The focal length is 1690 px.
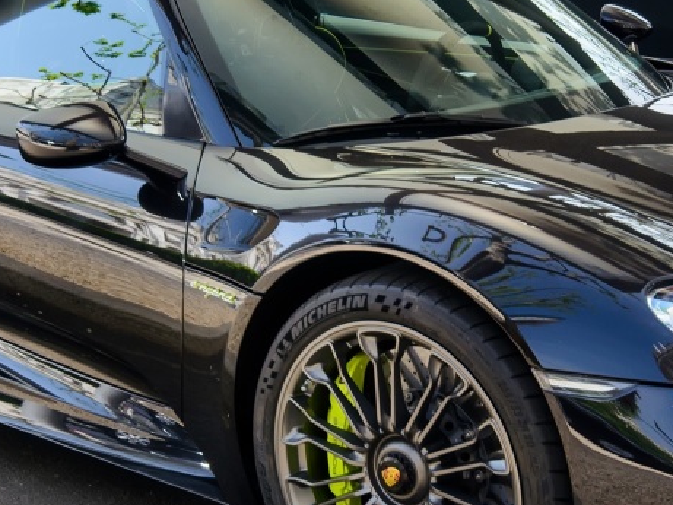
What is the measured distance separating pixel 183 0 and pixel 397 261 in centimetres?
91

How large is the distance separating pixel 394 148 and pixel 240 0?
1.78ft

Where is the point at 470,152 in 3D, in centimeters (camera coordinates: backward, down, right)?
(-323, -19, 26)

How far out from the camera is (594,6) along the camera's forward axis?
17.6 feet

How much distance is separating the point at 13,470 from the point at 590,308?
1.77 m

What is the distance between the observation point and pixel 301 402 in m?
3.05

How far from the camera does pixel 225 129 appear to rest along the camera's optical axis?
132 inches

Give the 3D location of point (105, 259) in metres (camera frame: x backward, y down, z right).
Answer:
(-3.39, 0.01, -0.46)

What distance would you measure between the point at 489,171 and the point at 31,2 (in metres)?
1.30

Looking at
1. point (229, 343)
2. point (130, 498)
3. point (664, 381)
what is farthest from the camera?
point (130, 498)

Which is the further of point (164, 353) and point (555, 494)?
point (164, 353)

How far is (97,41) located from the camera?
3.65 meters

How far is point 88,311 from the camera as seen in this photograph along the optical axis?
11.3 ft

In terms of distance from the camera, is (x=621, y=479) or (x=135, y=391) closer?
(x=621, y=479)

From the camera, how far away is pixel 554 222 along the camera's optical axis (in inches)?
113

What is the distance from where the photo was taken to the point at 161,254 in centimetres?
328

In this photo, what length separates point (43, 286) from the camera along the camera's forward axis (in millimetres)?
3536

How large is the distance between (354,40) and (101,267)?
722 millimetres

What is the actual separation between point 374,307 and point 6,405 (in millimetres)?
1099

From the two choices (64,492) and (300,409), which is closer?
(300,409)

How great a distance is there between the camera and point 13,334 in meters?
3.65

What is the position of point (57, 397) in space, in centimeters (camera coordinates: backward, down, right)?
(-354, 30, -58)

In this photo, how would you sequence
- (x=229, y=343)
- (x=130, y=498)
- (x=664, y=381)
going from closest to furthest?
1. (x=664, y=381)
2. (x=229, y=343)
3. (x=130, y=498)
